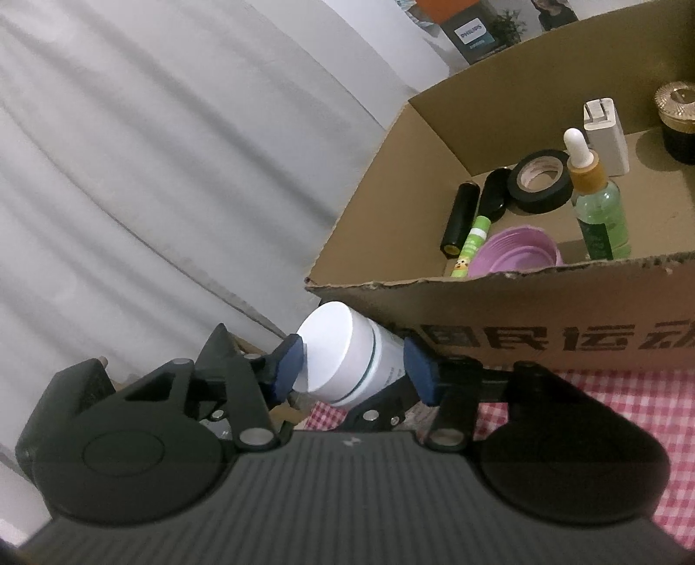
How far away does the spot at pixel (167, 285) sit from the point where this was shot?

97.0 cm

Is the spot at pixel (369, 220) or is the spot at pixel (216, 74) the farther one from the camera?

the spot at pixel (216, 74)

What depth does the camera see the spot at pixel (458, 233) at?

27.6 cm

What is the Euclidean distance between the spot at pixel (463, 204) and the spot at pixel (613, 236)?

16.4 cm

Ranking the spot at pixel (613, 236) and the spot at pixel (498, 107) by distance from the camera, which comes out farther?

the spot at pixel (498, 107)

